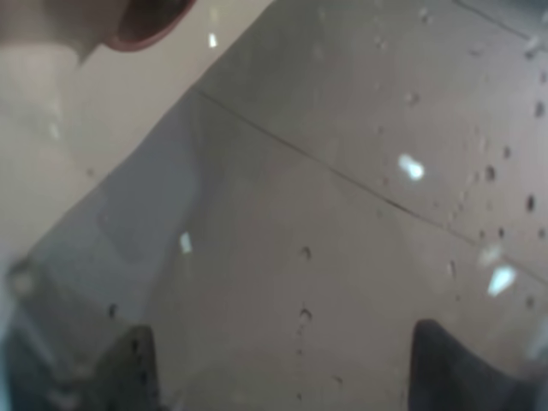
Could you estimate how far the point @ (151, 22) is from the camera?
roughly 17 centimeters
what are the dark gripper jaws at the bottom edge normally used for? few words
gripping and holding objects
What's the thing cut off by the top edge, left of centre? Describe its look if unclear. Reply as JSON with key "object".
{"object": "dark round thing with a reddish rim"}
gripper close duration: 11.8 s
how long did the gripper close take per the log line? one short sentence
The gripper close took 11.8 s.
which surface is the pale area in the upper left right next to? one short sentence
The pale area is next to a grey surface with a thin dark line across it.
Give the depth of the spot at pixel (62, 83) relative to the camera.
roughly 27 centimeters
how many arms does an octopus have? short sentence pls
An octopus has eight arms.
